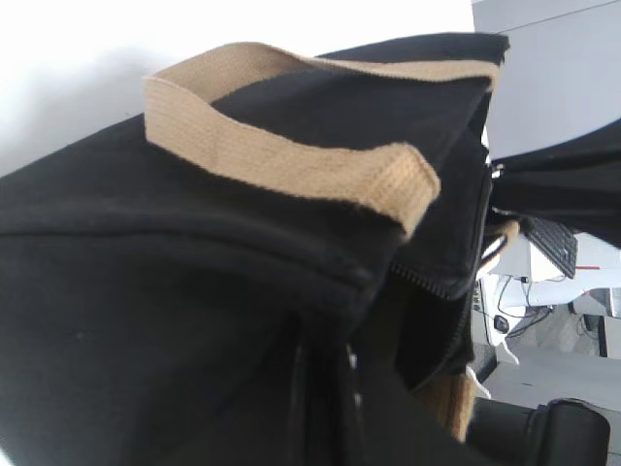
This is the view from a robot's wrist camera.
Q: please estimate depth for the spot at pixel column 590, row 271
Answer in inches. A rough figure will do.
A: Approx. 71 in.
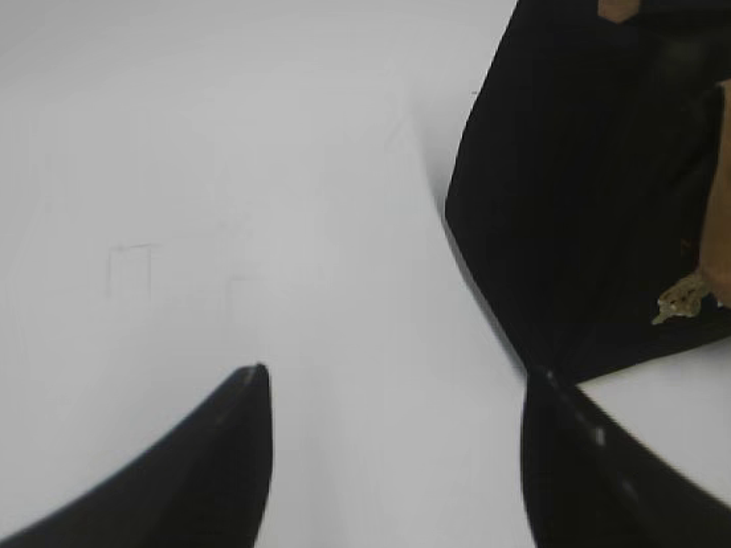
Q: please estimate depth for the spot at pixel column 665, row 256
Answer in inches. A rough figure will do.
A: Approx. 10 in.
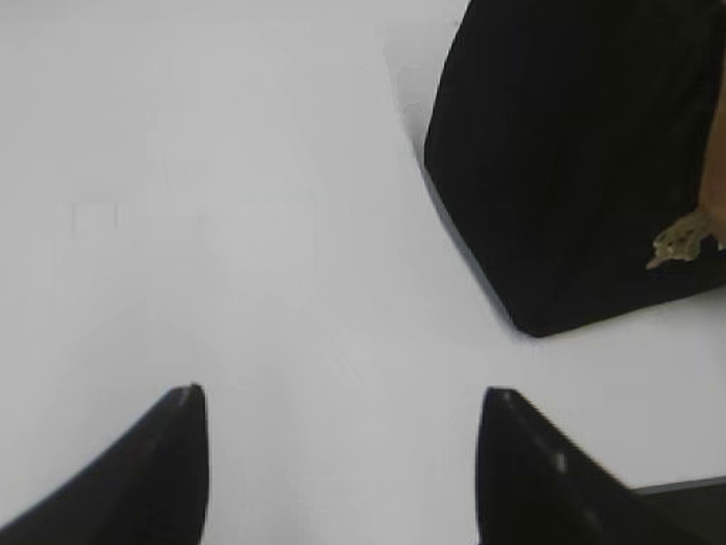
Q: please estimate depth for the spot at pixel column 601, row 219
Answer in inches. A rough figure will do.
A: Approx. 11 in.
